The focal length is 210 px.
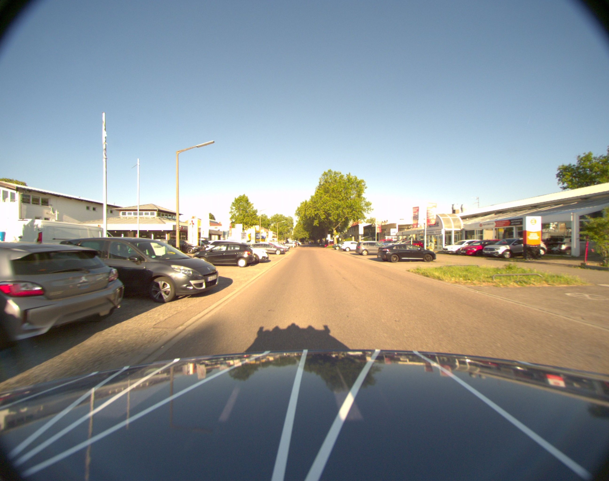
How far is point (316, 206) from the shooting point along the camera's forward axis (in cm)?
4981

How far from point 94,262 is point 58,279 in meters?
0.71

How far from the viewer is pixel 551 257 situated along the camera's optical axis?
48.1 ft

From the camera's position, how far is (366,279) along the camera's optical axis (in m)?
8.54

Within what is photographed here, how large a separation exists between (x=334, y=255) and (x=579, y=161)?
61558 mm

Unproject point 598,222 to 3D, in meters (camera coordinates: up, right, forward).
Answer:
(1.02, 14.85, 10.84)

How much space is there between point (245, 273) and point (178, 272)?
5992 millimetres

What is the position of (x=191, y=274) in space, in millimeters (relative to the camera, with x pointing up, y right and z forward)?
(-832, -3003, 5627)

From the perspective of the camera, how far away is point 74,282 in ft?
11.0

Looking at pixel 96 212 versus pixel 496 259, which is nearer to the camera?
pixel 496 259

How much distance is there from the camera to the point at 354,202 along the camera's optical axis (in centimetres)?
4562

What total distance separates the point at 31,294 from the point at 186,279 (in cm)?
279

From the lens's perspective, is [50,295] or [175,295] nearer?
[50,295]

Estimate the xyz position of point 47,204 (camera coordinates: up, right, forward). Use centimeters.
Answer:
(631, -4214, 3494)

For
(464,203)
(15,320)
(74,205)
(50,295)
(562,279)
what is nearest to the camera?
(15,320)

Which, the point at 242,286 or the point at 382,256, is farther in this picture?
the point at 382,256

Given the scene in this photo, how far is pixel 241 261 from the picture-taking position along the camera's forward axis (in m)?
13.1

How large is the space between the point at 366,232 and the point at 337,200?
25653 mm

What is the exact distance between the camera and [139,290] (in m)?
5.28

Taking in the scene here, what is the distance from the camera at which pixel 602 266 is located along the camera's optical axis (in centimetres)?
1060

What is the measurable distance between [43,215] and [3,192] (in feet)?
13.2

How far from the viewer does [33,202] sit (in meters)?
27.6

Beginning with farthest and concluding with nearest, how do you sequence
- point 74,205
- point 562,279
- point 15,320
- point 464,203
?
point 464,203 > point 74,205 > point 562,279 > point 15,320
